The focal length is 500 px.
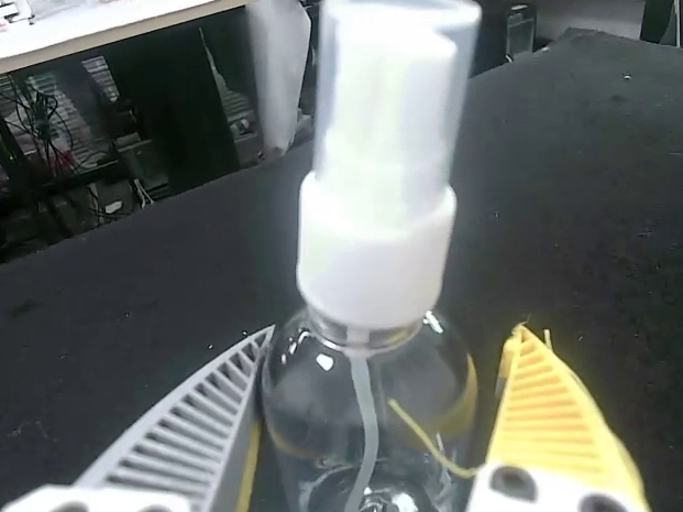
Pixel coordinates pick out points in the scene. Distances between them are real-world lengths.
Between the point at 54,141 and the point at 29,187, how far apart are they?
117mm

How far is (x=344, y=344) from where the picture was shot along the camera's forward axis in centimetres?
9.3

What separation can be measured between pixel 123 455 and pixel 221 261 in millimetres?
196

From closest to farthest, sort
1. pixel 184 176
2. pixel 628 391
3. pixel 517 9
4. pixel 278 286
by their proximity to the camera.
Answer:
pixel 628 391, pixel 278 286, pixel 184 176, pixel 517 9

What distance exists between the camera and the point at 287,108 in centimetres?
120.9

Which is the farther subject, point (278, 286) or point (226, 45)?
point (226, 45)

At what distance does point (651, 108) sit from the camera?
1.149ft

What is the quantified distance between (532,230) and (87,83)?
1.09 meters

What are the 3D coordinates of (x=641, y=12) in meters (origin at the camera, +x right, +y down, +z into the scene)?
(0.932, -0.755, 1.559)

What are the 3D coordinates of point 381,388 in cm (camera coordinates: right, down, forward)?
(0.7, 2.5, 9.4)

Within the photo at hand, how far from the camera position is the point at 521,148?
330 millimetres

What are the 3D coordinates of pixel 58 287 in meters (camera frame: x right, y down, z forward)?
(-0.156, 0.018, 0.274)

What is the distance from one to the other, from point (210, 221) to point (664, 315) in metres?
0.24

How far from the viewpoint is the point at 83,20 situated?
0.84m

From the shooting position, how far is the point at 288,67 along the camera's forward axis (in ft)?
3.79

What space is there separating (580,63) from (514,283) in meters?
0.29

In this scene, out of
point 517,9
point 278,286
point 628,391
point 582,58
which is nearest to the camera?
point 628,391

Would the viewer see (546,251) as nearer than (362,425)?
No

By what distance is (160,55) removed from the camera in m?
0.91

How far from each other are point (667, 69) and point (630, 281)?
26.3 cm

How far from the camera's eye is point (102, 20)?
2.677ft

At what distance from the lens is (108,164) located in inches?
44.69

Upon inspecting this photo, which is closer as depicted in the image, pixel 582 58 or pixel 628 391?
pixel 628 391
